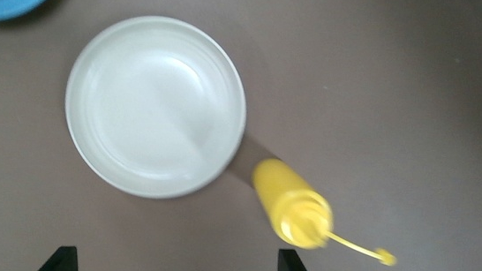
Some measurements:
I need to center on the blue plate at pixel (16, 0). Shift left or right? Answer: left
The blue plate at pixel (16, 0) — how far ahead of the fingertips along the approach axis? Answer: 0.238 meters
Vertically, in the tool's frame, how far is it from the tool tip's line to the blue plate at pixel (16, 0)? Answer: up 0.180 meters
